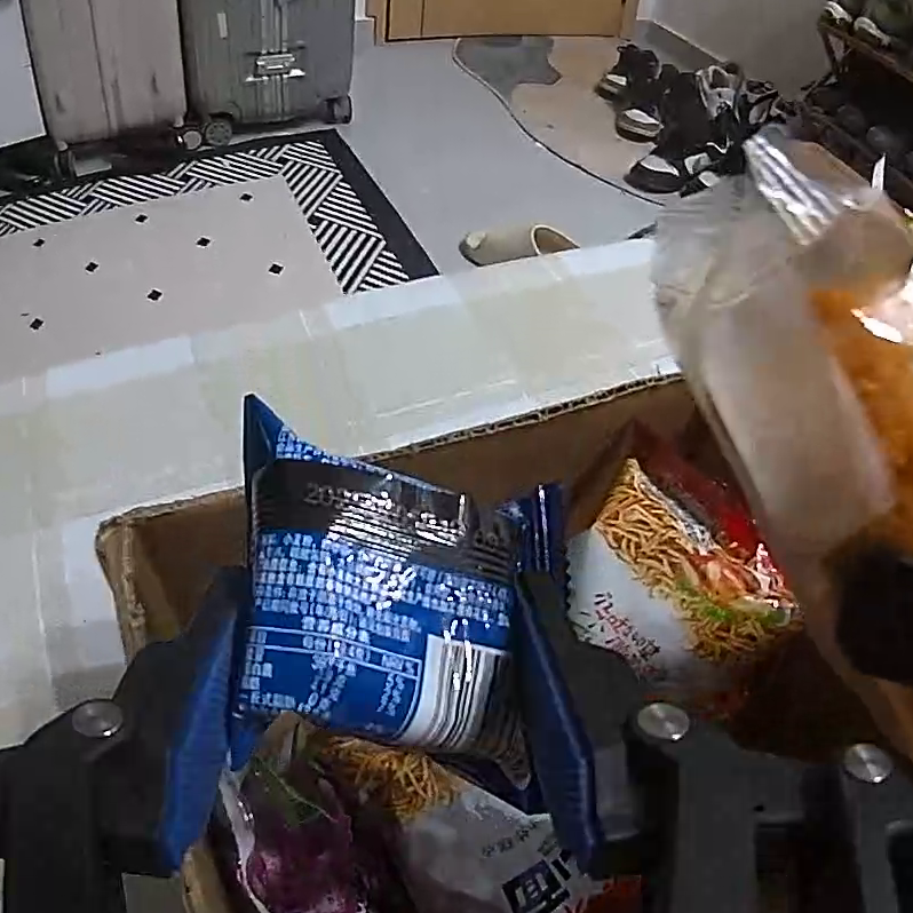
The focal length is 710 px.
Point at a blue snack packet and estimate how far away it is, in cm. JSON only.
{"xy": [379, 577], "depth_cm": 10.7}
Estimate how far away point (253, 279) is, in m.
1.245
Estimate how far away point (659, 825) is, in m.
0.062
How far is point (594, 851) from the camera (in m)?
0.063
